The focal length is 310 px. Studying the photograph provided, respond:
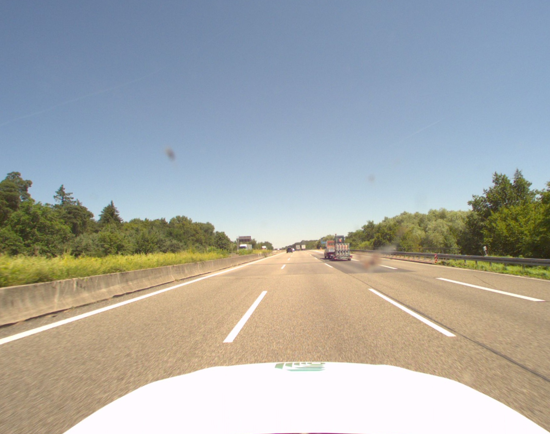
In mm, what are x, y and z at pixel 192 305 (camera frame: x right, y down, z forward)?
(-2197, 2400, 8409)

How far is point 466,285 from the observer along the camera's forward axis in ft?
35.8

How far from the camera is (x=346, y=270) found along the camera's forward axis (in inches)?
753

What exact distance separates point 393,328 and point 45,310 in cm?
801

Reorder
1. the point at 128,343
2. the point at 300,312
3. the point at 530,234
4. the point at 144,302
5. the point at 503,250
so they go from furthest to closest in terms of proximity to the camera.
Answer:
the point at 503,250, the point at 530,234, the point at 144,302, the point at 300,312, the point at 128,343

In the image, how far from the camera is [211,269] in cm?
2196

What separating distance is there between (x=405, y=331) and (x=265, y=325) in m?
2.66

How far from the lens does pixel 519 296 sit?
825cm

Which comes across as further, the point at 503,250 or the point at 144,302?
the point at 503,250

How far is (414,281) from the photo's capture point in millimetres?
12529

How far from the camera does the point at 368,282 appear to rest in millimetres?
12413

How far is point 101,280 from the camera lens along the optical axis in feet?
33.3

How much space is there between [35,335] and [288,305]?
5234mm

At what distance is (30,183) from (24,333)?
78.8 metres

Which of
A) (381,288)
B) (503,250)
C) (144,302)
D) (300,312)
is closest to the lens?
(300,312)

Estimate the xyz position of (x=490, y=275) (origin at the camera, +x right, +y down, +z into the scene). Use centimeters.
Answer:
(1015, 274, 1376)

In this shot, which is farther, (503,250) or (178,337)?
(503,250)

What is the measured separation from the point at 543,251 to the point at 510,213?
4.91 m

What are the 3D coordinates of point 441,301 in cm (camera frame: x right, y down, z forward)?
(455, 227, 799)

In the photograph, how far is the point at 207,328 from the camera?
5853 mm

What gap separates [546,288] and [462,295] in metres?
3.83

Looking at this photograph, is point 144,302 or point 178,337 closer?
point 178,337

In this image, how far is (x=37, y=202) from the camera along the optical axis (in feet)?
218
